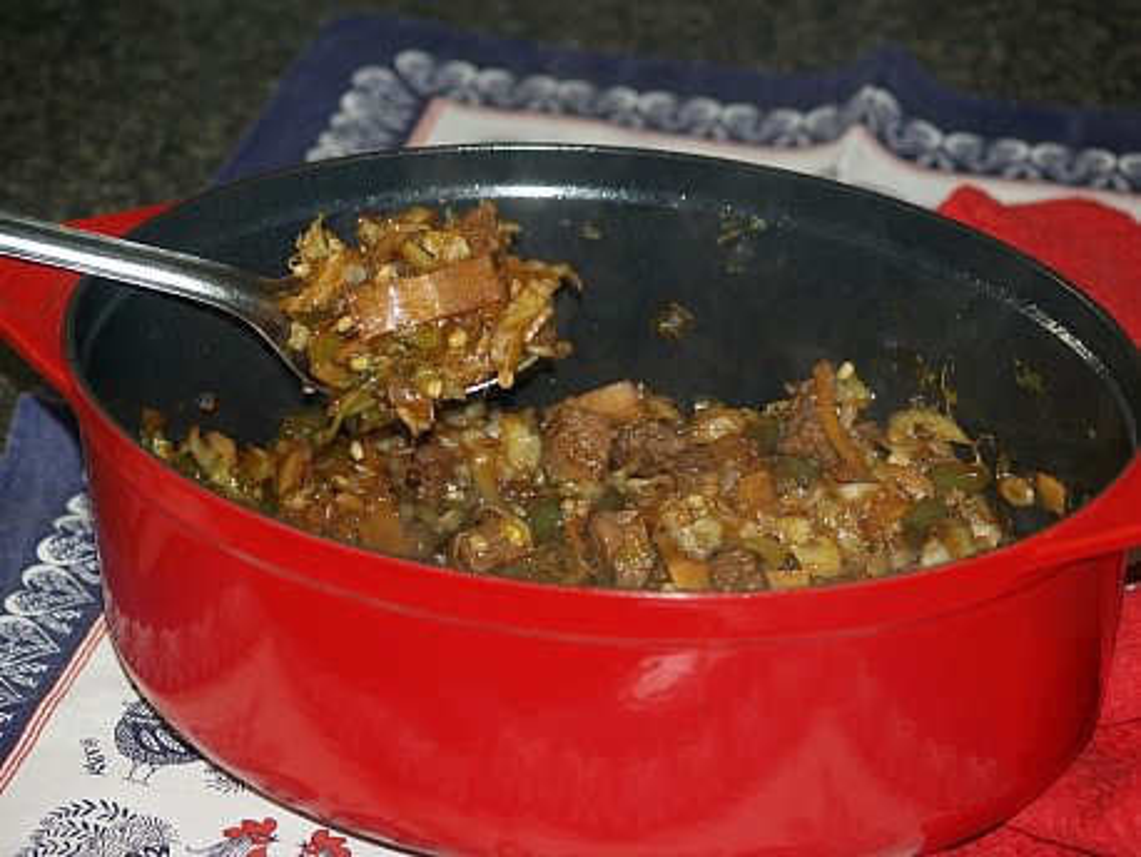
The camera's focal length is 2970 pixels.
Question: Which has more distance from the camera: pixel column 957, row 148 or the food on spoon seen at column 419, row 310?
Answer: pixel column 957, row 148

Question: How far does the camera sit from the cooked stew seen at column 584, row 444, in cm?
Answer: 82.3

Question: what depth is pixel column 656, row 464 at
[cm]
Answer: 83.0

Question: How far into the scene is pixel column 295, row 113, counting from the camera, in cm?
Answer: 105.3

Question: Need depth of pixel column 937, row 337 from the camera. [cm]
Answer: 81.1

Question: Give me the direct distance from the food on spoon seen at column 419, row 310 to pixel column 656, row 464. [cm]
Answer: 9.5

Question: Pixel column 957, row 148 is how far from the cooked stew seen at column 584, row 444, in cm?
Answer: 27.3

